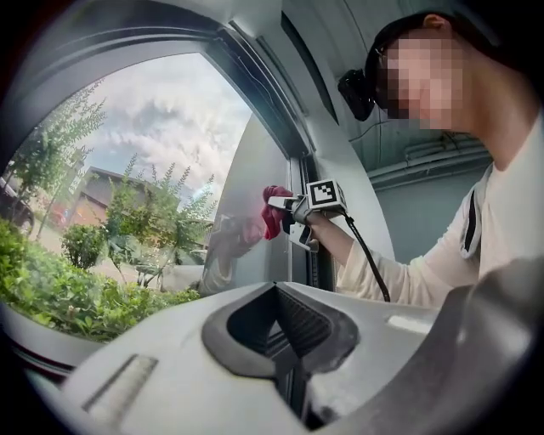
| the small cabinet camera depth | can't see any small cabinet |
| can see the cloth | yes |
